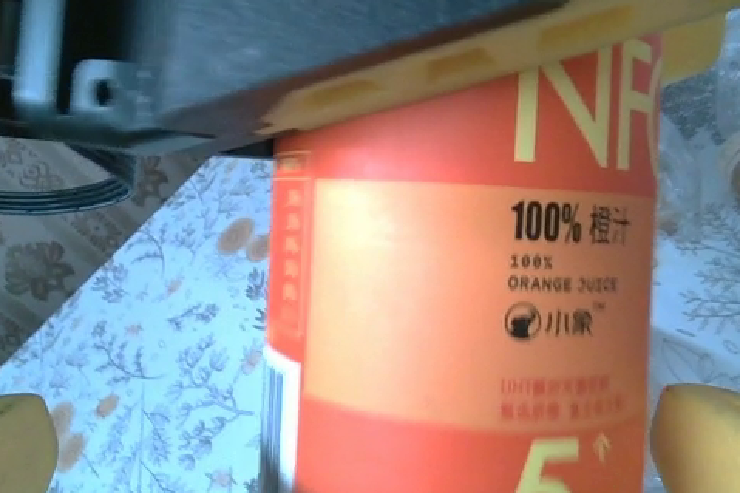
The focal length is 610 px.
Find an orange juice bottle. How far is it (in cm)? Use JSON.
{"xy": [458, 328], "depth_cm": 6.8}
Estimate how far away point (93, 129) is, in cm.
6.8
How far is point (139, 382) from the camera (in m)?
0.449
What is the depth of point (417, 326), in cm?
6.9
